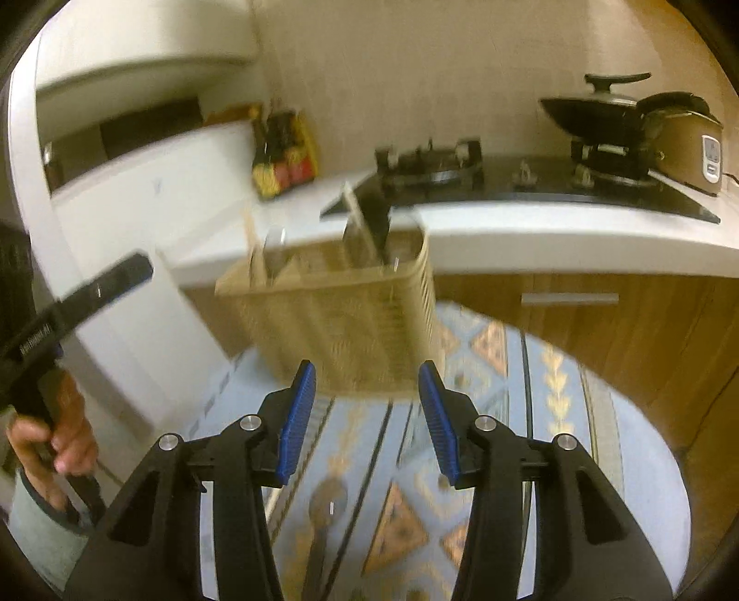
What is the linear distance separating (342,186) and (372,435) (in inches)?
22.04

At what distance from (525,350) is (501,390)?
58 mm

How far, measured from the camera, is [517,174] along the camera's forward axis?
348 millimetres

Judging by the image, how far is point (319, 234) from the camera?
1.200 ft

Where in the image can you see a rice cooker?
[688,144]

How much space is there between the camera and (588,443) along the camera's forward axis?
0.162 m

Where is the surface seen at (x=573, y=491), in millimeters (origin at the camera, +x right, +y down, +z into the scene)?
(51, 47, 45)

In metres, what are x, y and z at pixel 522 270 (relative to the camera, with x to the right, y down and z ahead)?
(0.176, -0.035, 0.290)

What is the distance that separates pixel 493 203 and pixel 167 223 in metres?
0.609

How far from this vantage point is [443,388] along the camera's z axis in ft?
0.332

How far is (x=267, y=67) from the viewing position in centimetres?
67.6

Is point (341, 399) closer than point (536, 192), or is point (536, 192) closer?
point (341, 399)

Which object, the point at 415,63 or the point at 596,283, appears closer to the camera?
the point at 596,283

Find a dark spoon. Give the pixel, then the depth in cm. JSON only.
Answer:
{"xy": [324, 523], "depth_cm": 17.8}

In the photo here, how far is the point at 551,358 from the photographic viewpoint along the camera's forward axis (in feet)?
0.798

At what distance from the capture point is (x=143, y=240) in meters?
0.425

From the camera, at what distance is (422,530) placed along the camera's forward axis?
0.157m

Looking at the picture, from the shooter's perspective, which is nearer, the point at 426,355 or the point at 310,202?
the point at 426,355

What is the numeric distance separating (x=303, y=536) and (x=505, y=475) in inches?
8.14
